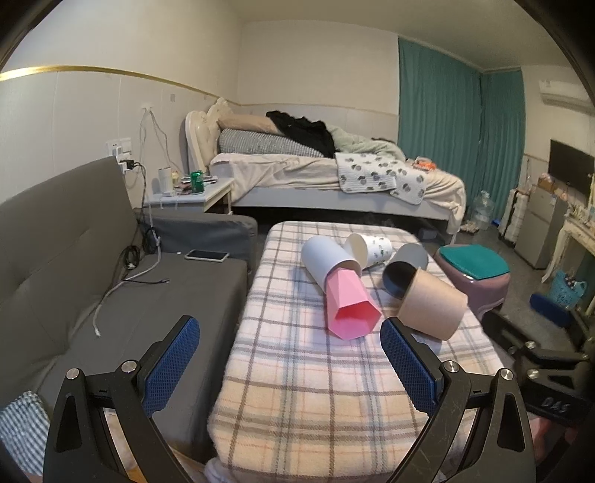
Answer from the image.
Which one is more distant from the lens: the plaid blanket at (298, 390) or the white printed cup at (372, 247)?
the white printed cup

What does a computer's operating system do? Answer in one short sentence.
It manages the computer's hardware and lets other programs run.

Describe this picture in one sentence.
Robot grippers reach toward a group of paper cups on a cloth-covered table in a room with a sofa and a bed.

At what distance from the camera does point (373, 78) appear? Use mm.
2170 millimeters

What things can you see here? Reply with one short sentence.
I can see cups, a checked tablecloth, a grey sofa, a phone, a bed, teal curtains, a stool and black gripper arms.

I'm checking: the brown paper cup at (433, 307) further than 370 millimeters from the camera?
no

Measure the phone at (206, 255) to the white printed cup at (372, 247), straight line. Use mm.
646 millimeters

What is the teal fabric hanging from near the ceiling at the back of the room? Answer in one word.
Curtain

